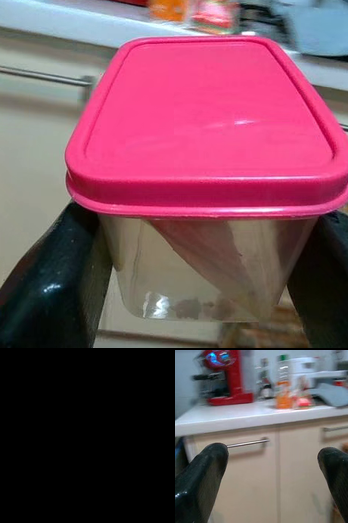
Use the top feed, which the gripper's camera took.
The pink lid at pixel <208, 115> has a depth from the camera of 3.1 inches.
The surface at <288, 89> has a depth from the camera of 3.4 inches.
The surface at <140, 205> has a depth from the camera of 2.4 inches.
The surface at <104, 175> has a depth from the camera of 2.3 inches.
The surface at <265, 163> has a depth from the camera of 2.4 inches.
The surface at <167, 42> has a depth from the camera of 4.8 inches.
